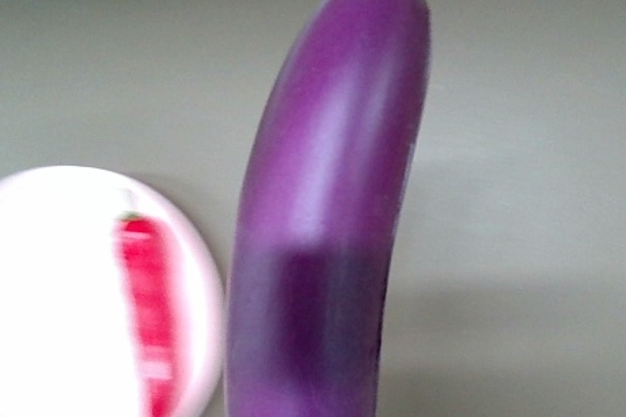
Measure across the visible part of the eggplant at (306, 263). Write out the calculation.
Real size ≈ 3.3 cm
Edge pixels: (232, 252), (386, 275)
Apparent size = √((386 - 232)² + (275 - 252)²) = 156 px
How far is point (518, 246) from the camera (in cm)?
32.3
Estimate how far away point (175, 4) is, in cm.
34.7
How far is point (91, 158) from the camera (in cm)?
35.6
